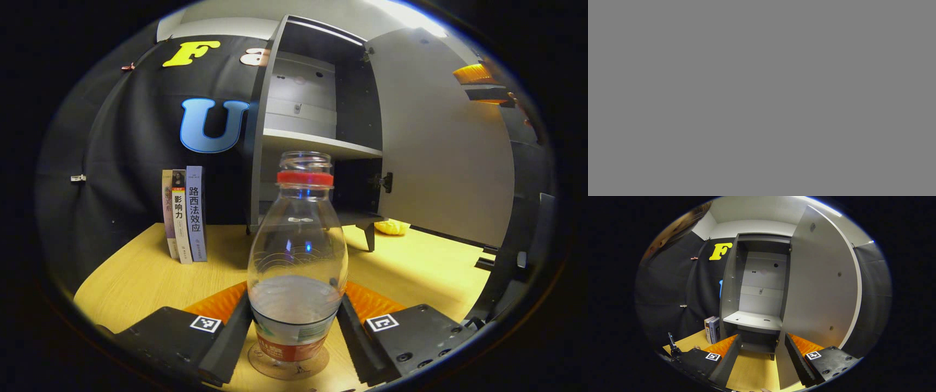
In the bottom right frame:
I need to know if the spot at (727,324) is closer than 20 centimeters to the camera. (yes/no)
no
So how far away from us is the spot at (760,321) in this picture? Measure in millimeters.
514 millimeters
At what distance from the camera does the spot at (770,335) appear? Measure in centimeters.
66.5 centimeters
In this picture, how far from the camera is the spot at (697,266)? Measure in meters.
0.857 meters
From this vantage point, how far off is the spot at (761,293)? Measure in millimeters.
697 millimeters
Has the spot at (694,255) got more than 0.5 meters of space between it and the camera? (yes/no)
yes
